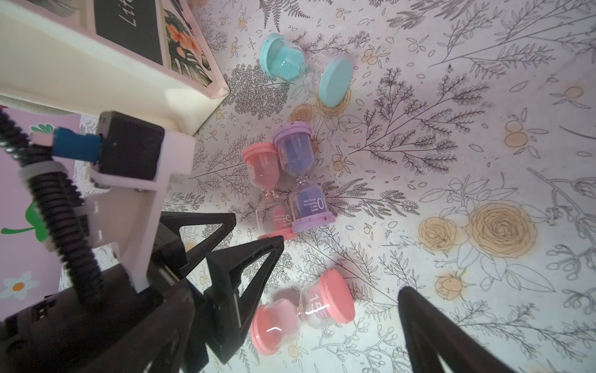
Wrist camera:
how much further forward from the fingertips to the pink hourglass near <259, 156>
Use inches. 6.2in
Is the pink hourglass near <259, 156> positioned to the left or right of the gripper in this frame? Left
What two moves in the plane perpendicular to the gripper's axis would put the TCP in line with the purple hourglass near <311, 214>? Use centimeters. Right by 1.5cm / down by 2.3cm
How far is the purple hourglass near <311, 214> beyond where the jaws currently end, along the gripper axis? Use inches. 3.9in
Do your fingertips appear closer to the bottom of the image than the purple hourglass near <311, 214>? Yes
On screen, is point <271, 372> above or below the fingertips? Below
